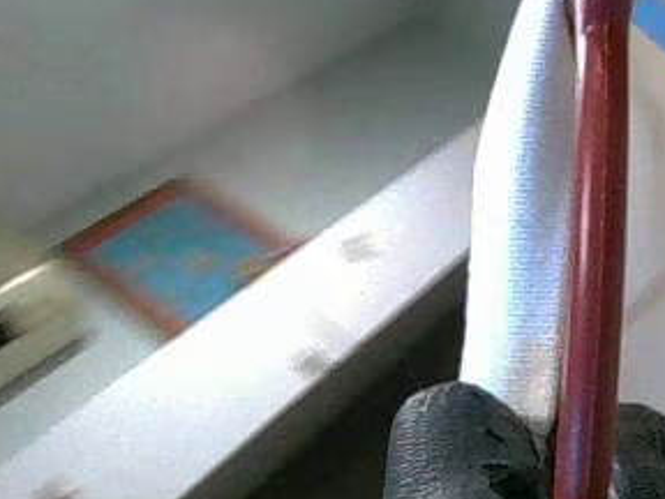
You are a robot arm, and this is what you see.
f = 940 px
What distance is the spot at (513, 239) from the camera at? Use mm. 101 millimetres
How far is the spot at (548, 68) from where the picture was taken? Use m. 0.108 metres
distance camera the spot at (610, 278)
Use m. 0.076 metres
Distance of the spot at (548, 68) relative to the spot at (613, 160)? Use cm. 3.0 centimetres
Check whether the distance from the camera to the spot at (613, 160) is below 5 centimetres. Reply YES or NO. NO
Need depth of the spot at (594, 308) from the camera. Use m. 0.074 metres
